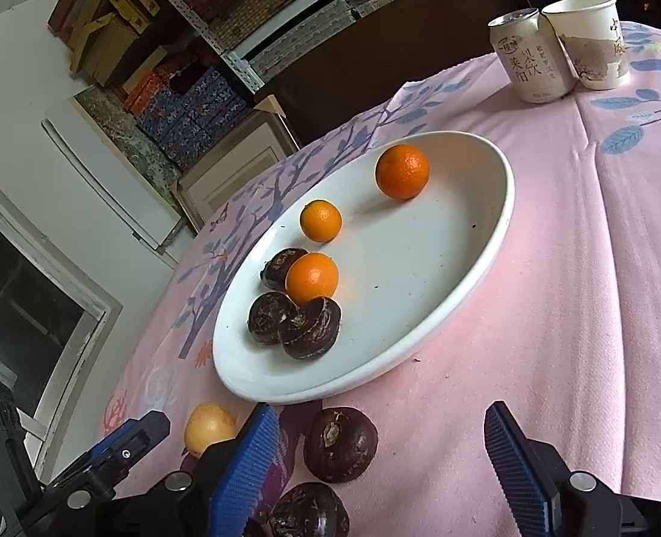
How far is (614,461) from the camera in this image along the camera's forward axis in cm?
9.1

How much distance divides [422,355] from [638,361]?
4.46 inches

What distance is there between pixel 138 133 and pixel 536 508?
1848 mm

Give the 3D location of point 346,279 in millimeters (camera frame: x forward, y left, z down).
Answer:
(277, -12, 8)

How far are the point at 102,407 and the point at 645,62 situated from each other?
1560 millimetres

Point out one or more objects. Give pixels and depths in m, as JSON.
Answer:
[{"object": "dark fruit", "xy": [339, 444], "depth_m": 0.163}, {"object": "can", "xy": [531, 56], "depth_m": 0.260}, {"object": "plate", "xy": [440, 263], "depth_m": 0.222}]

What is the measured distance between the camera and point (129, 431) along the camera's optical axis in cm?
18.4

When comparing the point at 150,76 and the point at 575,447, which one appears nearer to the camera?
the point at 575,447

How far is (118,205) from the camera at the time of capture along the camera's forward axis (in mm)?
1372

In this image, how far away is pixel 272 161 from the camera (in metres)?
1.289

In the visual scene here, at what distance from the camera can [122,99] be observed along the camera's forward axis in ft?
4.621

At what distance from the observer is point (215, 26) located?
103.6 cm

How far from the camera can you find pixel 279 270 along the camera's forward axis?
0.308 metres

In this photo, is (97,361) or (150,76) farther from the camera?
(150,76)

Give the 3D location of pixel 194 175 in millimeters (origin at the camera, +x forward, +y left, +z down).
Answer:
(1453, 573, -396)

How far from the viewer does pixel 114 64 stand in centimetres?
123.1

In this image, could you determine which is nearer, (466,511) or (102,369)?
(466,511)

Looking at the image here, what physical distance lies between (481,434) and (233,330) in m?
0.220
